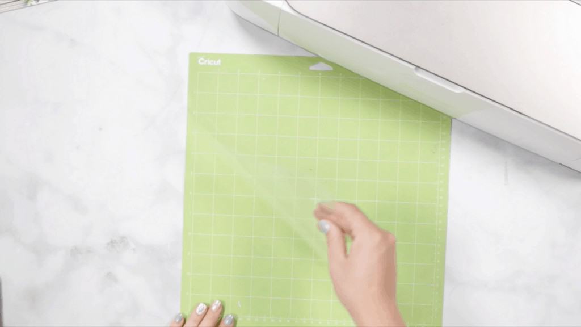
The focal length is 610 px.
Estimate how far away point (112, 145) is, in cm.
77.8
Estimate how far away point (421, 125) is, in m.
0.77
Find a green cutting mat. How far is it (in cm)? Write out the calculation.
Pixel: (299, 167)
Endpoints: (188, 146), (443, 233)
Span in pixels = sqrt((443 - 188)**2 + (233 - 146)**2) = 269 px
Physical span ~ 34.0 cm
Distance from the camera = focal length * physical span / span in pixels = 610 * 34.0 / 269 = 77.1 cm
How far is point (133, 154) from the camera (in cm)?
77.8
